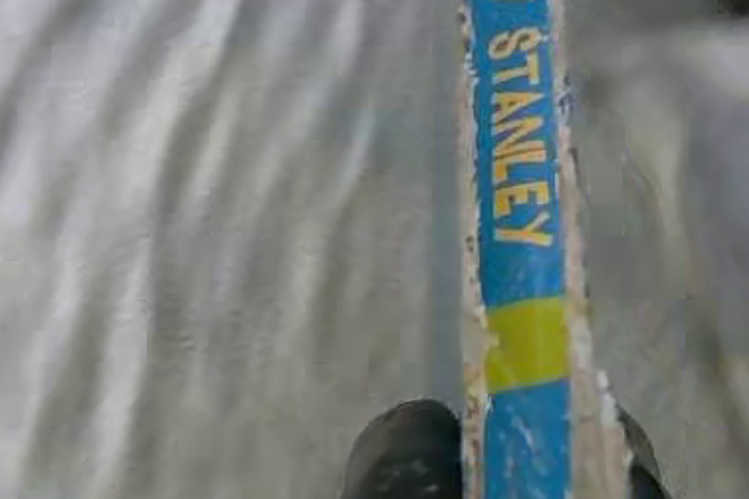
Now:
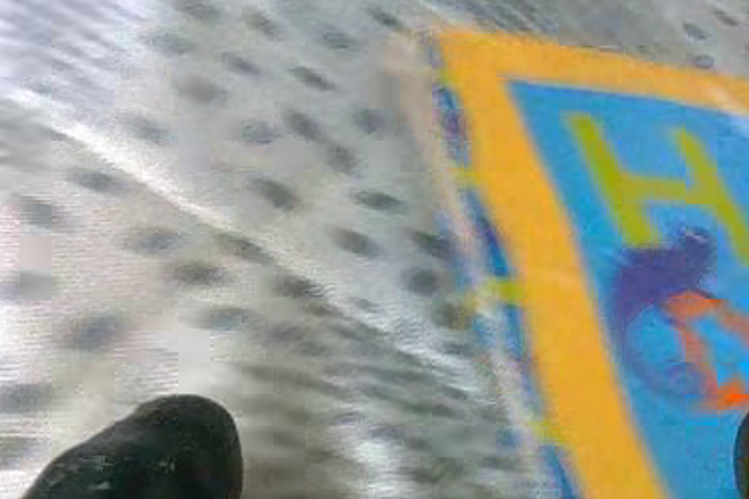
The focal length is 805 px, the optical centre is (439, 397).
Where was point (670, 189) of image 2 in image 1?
hidden
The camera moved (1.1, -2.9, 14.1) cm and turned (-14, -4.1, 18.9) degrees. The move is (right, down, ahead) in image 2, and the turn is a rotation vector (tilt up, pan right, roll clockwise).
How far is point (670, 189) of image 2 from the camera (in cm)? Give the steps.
Match in image 1: hidden, so can't triangulate
Estimated depth ≈ 15.9 cm
